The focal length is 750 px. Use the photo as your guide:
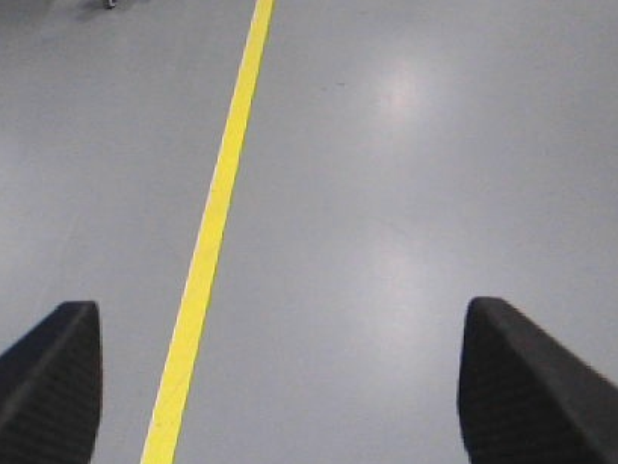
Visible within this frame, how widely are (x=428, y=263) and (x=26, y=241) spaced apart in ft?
2.365

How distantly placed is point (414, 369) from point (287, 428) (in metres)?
0.230

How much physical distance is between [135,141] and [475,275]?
840mm

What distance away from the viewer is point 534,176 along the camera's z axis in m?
2.049

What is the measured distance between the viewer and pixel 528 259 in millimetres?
1836

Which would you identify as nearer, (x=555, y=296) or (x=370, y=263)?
(x=370, y=263)

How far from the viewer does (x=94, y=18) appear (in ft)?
7.760

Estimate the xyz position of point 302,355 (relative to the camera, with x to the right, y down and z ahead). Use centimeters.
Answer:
(-1.0, 19.8, 122.0)

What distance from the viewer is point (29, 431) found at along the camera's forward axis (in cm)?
8.7

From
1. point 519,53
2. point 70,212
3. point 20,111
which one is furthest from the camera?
point 519,53

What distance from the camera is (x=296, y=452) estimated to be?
1.108 meters

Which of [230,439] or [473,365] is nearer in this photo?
[473,365]

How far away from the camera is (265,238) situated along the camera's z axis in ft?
4.573

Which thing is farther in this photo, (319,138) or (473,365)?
(319,138)

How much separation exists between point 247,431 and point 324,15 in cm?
174.6

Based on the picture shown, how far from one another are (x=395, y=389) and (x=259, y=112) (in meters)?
1.129

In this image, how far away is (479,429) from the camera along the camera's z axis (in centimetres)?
11.4

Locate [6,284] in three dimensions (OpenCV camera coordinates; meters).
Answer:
(-0.498, 0.087, 1.233)

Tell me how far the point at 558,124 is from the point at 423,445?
1383mm

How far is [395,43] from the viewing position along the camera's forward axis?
2.445 metres

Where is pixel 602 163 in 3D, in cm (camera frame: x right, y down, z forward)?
(81.7, -19.2, 211.6)

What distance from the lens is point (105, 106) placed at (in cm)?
206.5

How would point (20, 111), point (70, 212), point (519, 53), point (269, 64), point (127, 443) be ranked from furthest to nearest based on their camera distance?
1. point (519, 53)
2. point (269, 64)
3. point (20, 111)
4. point (70, 212)
5. point (127, 443)
